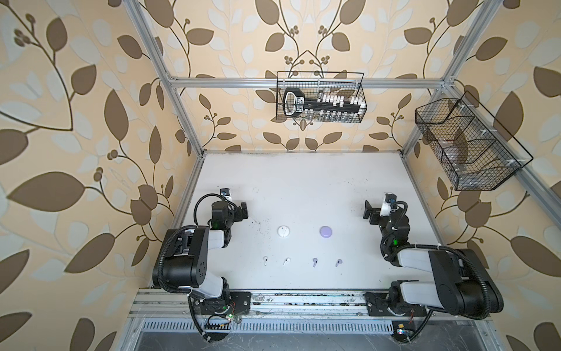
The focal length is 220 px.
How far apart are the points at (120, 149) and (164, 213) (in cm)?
35.1
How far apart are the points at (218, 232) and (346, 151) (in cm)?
86.2
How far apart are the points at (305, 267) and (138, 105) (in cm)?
86.8
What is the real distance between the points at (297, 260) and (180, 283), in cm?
49.0
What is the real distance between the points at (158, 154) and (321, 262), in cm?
80.3
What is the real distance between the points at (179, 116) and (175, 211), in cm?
46.3
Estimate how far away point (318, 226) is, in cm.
93.4
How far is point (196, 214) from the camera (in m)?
0.81
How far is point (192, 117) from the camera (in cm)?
109.4
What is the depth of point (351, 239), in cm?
92.4
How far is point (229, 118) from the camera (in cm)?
109.7
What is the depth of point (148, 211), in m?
0.84
